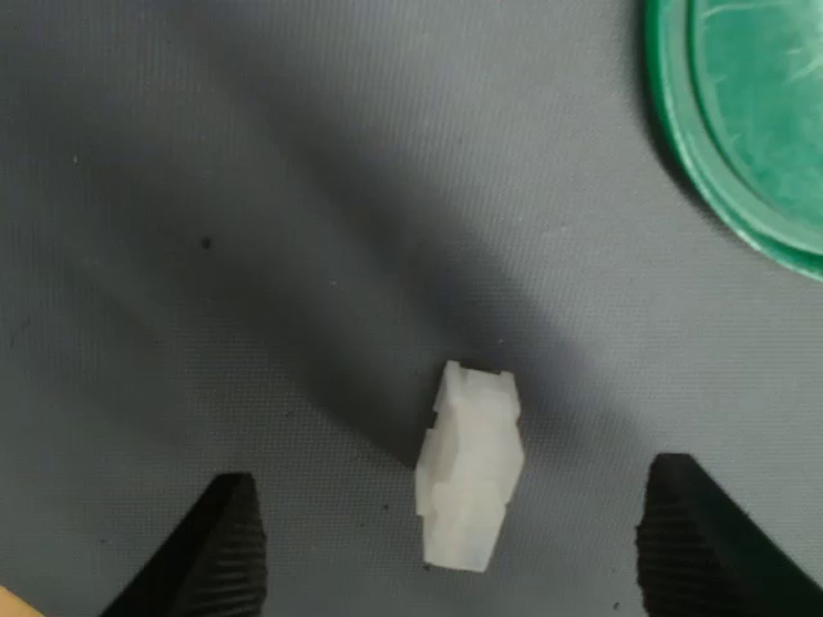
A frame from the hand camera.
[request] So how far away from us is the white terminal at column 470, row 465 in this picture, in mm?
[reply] 118
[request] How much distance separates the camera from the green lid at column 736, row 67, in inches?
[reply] 4.2
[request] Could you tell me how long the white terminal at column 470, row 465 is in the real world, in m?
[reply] 0.031
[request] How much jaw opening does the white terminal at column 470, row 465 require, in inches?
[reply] 0.6
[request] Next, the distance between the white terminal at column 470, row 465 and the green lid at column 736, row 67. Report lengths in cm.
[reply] 6.8
